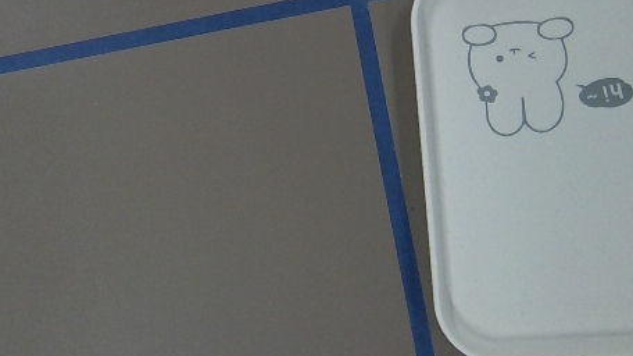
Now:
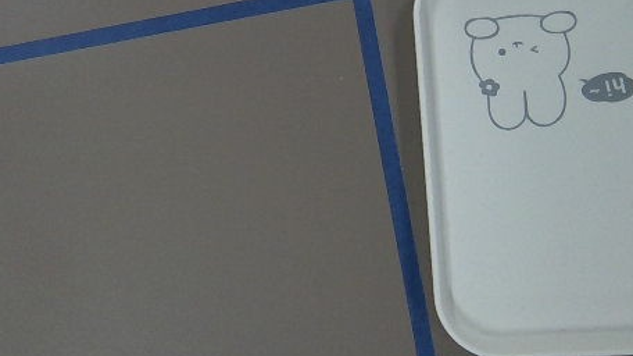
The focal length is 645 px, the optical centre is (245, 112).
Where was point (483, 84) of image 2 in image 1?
[481, 90]
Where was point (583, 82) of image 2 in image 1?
[581, 88]
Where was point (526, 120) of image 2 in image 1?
[524, 126]
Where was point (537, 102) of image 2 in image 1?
[535, 108]
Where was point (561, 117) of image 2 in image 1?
[559, 123]
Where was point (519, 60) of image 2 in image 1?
[517, 66]
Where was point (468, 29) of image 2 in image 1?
[466, 36]
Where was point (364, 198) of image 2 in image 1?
[363, 205]
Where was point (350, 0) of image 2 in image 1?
[348, 8]
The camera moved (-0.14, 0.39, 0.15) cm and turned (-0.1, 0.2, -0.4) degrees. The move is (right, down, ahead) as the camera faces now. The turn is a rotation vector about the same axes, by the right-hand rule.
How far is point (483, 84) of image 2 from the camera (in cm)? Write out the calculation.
Match in image 1: (481, 90)
Lens distortion: small
Without the rotation = (481, 90) rotated by (0.1, -0.2, 0.4) degrees = (479, 91)
Parallax in y = 91 - 84 = 7 px, too small to triangulate
Depth by eye ≈ 35.8 cm
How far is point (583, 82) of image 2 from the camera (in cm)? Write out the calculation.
Match in image 1: (581, 88)
Lens distortion: small
Without the rotation = (581, 88) rotated by (0.1, -0.2, 0.4) degrees = (578, 89)
Parallax in y = 89 - 82 = 7 px, too small to triangulate
Depth by eye ≈ 35.4 cm
